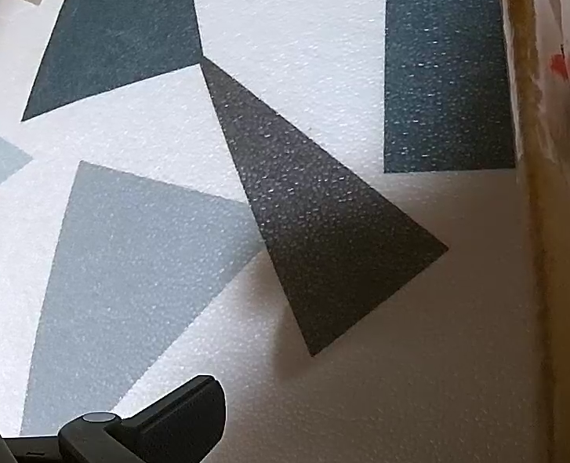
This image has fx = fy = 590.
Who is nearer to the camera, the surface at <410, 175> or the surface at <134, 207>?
surface at <410, 175>
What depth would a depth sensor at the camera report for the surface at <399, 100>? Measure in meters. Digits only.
0.200
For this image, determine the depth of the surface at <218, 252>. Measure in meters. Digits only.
0.213
